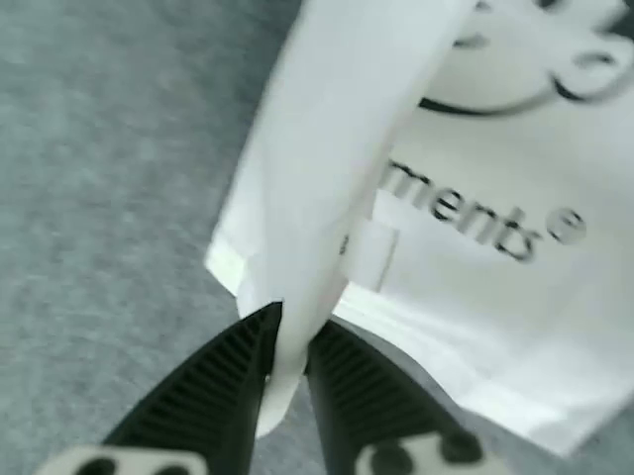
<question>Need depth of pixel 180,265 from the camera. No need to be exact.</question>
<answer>21 centimeters</answer>
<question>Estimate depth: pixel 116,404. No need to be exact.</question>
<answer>24 centimeters</answer>
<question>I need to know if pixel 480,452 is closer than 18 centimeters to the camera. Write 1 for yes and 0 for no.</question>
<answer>1</answer>
